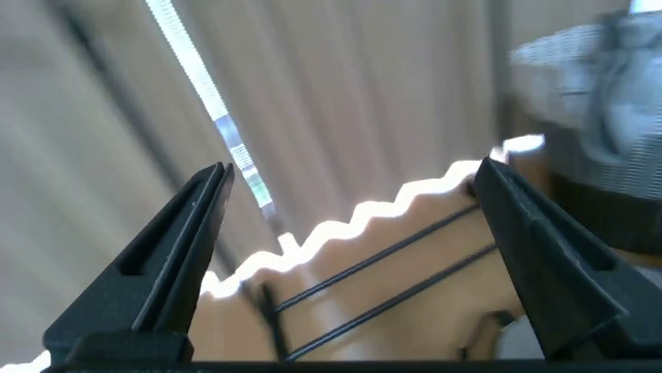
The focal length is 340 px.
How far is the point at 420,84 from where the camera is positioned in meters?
1.002

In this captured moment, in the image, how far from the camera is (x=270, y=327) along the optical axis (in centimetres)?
95.8

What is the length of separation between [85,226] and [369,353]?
865 mm

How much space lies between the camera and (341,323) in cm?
90.7

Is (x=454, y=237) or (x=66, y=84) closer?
(x=66, y=84)

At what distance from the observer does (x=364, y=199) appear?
116.2 centimetres

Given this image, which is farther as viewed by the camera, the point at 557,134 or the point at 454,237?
the point at 454,237

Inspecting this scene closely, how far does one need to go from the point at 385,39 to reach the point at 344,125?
0.866ft

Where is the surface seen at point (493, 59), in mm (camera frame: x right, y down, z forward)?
(514, -387, 1013)

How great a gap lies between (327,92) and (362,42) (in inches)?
6.40

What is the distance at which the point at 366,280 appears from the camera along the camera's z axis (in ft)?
3.255

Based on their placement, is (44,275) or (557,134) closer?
(557,134)

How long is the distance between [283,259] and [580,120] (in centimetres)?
90.3

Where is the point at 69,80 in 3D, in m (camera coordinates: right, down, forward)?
(-0.599, -0.250, 0.785)

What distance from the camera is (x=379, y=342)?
2.748 feet

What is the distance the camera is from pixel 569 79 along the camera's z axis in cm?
66.7

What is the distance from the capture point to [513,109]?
1120mm

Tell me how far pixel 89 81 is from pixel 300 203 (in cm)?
64.0

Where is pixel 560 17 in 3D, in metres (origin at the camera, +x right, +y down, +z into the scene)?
(0.717, -0.516, 1.009)

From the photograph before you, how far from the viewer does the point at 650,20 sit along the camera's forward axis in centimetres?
53.8
